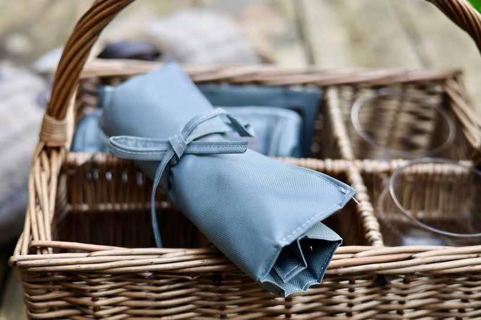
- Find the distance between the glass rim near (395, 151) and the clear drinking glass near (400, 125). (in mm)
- 81 mm
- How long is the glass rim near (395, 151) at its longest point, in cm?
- 8.3 cm
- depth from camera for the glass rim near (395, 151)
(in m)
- 0.501 m
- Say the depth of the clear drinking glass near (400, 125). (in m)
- 0.575 m
